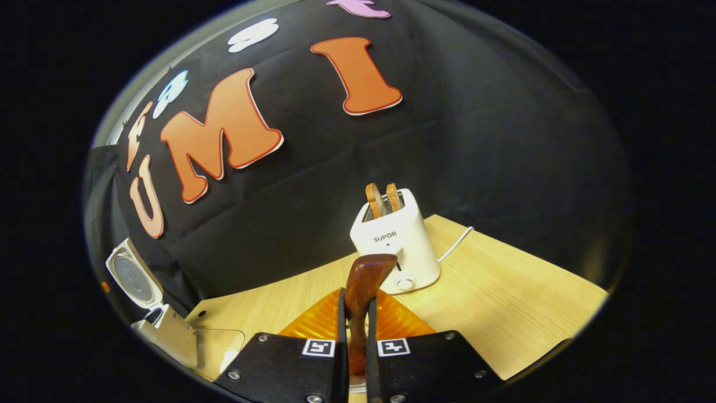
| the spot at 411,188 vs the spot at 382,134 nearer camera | the spot at 382,134 |
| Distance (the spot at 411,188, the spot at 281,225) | 37.0 centimetres |
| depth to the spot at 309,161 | 42.2 centimetres |
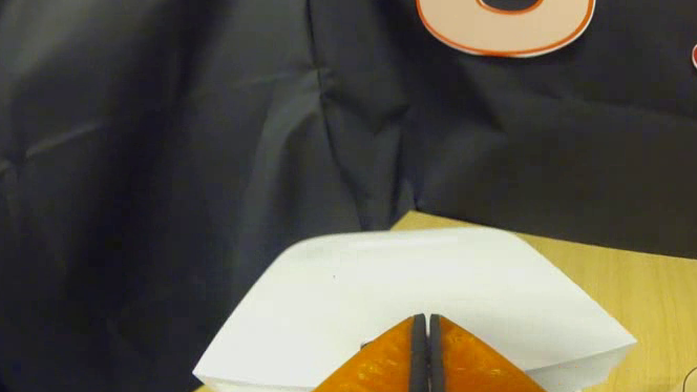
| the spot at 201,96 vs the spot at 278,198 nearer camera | the spot at 201,96 |
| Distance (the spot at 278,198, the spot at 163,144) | 28.1 centimetres |
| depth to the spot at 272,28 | 62.2 centimetres |
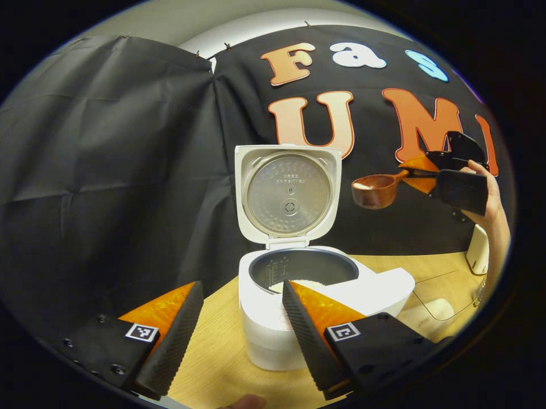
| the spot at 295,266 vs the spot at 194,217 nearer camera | the spot at 295,266 |
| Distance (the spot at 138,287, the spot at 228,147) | 79.9 centimetres |
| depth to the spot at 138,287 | 45.9 centimetres |
